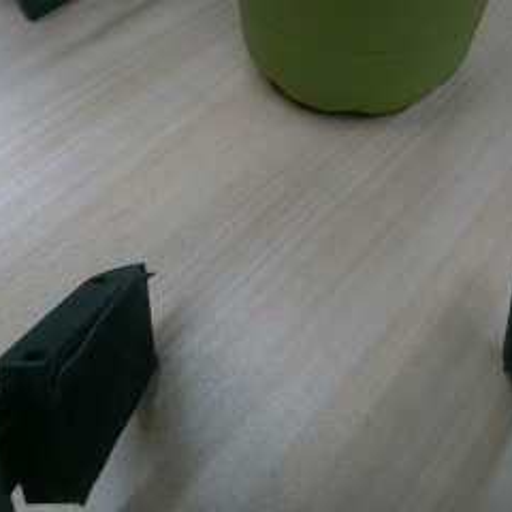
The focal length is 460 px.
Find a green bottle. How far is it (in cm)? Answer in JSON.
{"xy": [357, 56], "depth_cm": 11.8}
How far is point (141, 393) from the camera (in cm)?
9.2
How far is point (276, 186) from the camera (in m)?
0.13
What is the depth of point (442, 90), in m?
0.15
